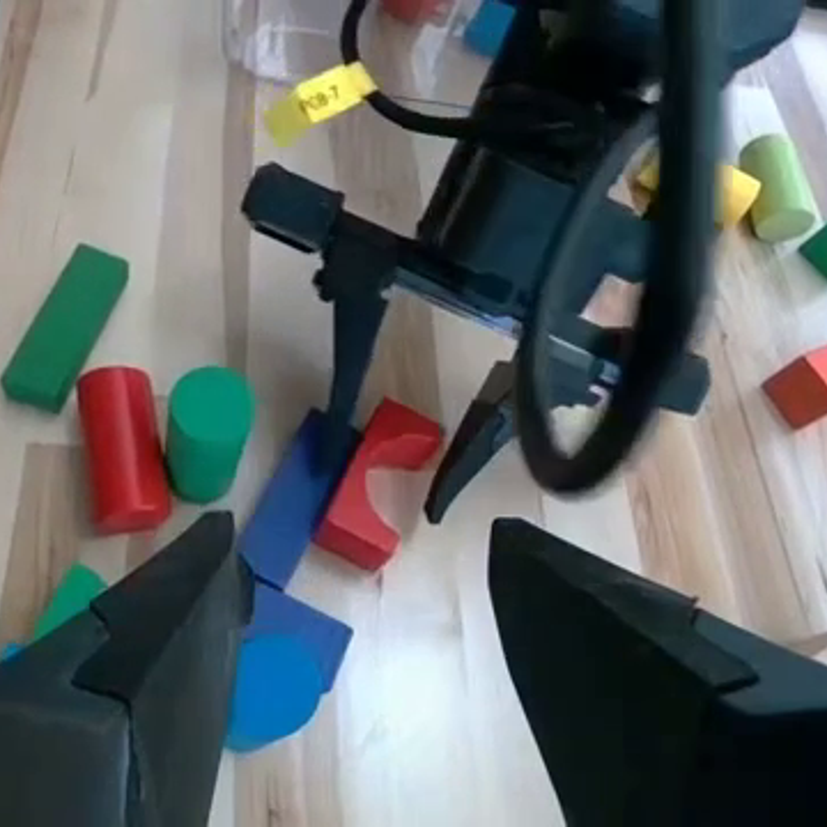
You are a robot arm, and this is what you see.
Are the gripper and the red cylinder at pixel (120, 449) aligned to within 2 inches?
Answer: no
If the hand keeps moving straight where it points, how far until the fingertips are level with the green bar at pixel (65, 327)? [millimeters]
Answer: Something like 205 millimeters.
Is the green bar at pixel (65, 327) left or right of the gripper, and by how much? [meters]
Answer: 0.110 meters left, more or less.
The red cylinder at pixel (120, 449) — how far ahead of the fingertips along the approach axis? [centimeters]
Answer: Looks like 15.9 centimeters.
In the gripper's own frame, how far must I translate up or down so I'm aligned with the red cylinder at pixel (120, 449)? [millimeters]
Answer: Move the gripper 53 millimeters down.
